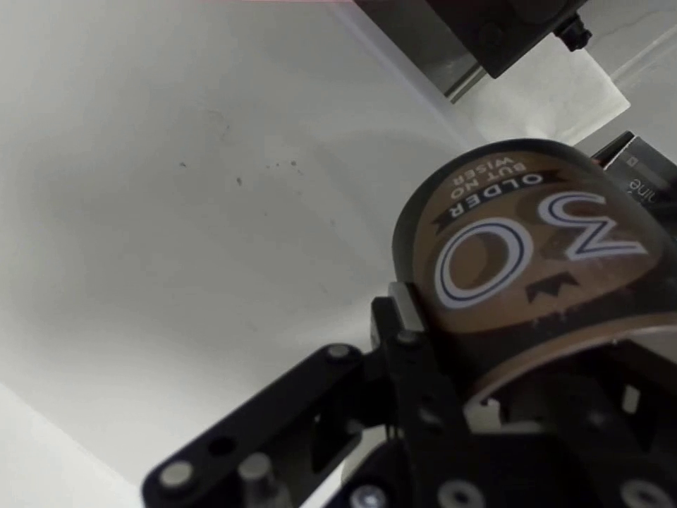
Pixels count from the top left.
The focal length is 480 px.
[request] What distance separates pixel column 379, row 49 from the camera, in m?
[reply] 0.243 m
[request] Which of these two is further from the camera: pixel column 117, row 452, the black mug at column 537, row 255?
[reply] Pixel column 117, row 452
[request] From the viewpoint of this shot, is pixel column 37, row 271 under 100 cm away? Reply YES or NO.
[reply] YES
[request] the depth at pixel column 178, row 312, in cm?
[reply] 39.1 cm
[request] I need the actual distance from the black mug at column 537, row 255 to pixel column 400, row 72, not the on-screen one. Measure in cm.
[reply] 15.3 cm
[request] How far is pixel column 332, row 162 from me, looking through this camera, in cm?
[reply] 27.9 cm
